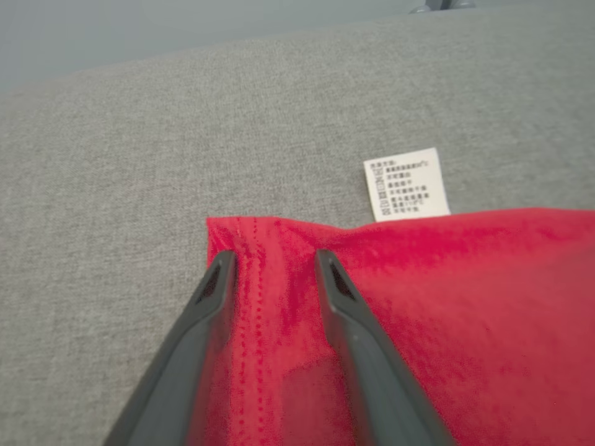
Q: Going by the photo, to move the white label to where the red cloth at x=521, y=298 is, would you go right or left?
A: right
Q: Determine whether the white label is down or up from the red cloth at x=521, y=298 in the image.
A: up
Q: is the white label more than 4 centimeters across
(Y/N)
A: N
